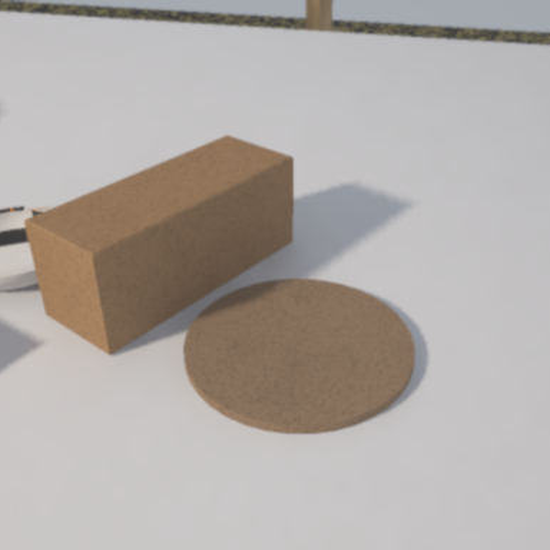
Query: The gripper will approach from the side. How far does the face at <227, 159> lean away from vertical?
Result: 90 degrees
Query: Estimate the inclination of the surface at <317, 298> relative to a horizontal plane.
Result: 0 degrees
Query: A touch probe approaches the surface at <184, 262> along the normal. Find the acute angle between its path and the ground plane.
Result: 0 degrees
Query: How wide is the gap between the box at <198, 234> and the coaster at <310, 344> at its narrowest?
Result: 0.9 cm
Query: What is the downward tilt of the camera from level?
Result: 33 degrees
